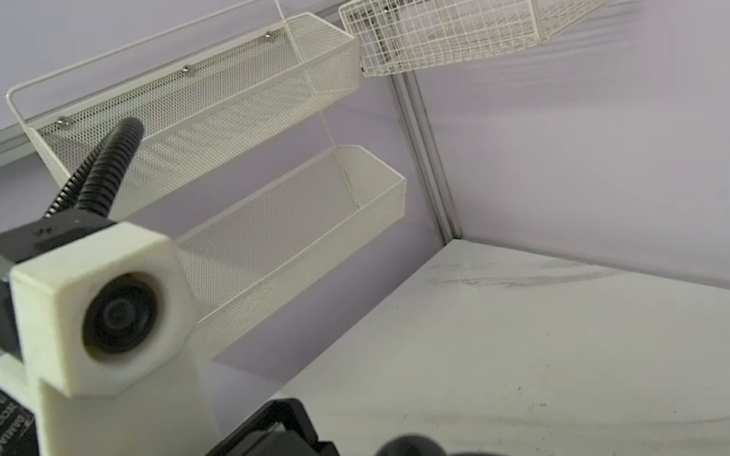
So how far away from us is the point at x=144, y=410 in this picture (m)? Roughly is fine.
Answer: 0.15 m
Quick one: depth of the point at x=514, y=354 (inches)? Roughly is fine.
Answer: 24 in
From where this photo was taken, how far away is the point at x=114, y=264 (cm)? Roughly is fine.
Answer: 13 cm
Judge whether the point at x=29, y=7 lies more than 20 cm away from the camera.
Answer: yes
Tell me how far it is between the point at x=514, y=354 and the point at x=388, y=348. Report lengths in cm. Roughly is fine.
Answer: 18 cm
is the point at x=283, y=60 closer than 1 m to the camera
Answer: yes
